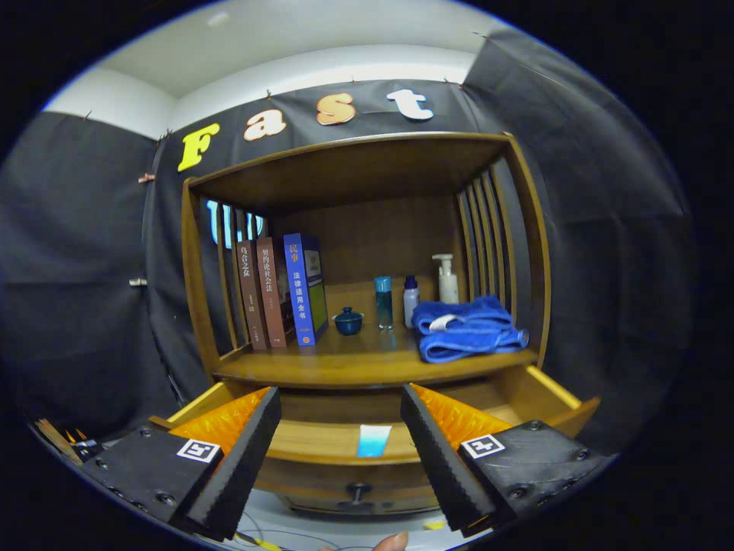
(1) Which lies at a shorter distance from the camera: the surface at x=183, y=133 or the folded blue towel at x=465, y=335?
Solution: The folded blue towel at x=465, y=335.
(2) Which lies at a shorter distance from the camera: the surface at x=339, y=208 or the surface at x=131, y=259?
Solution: The surface at x=339, y=208.
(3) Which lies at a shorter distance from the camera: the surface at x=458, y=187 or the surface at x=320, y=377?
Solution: The surface at x=320, y=377.
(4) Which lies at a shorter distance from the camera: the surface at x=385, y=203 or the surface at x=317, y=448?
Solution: The surface at x=317, y=448.
